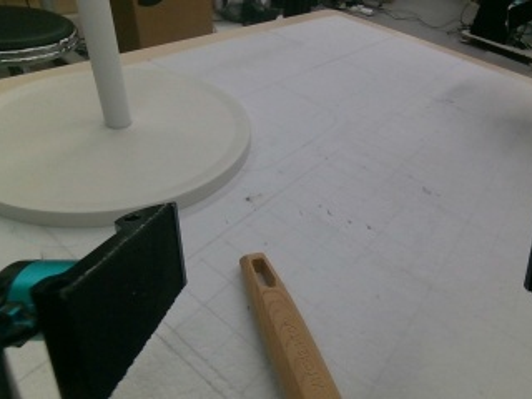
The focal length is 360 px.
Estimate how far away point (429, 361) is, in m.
0.19
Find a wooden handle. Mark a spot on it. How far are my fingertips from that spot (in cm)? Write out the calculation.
Where the fingertips would meet: at (350, 223), depth ≈ 11.4 cm
Wooden handle: at (296, 356), depth ≈ 16.4 cm
Ahead = object depth - fingertip depth = 16.4 - 11.4 = 5.0 cm
Right of the fingertips ≈ -2.0 cm
Down from the fingertips ≈ 6.4 cm
Distance = √(ahead² + right² + down²) = √(5.0² + (-2.0)² + 6.4²) = 8.4 cm
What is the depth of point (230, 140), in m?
0.30
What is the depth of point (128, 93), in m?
0.33
